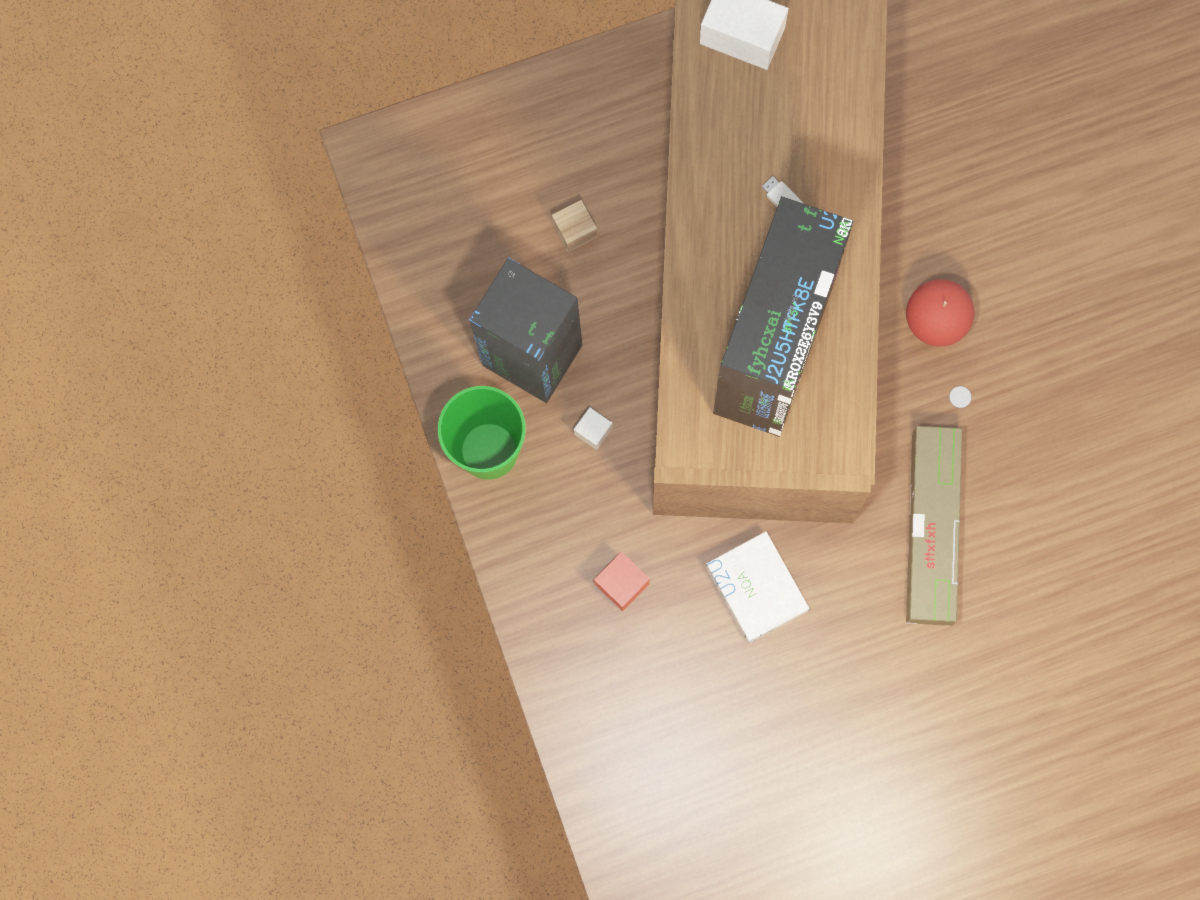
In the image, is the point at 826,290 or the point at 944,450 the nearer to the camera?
the point at 826,290

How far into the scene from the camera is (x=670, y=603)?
2.349m

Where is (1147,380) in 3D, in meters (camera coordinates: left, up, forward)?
(-0.542, 0.069, 2.382)

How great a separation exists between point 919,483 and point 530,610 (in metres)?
0.398

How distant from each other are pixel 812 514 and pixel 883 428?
12.7cm

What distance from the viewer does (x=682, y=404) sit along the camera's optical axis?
2.197 m

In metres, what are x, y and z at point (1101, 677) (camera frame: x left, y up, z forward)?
(-0.485, -0.220, 2.329)

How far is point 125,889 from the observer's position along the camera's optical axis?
3.154m

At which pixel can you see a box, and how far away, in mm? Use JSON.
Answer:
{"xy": [757, 587], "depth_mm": 2322}

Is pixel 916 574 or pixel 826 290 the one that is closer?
pixel 826 290

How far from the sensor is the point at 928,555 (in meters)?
2.318

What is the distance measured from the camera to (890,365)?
2389 mm

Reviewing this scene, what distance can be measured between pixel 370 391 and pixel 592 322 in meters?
0.922

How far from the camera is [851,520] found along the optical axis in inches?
92.24

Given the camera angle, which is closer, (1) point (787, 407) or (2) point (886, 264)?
(1) point (787, 407)

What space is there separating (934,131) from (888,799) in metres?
0.672

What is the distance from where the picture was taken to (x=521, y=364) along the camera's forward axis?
2.264m

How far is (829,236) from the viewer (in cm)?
201.1
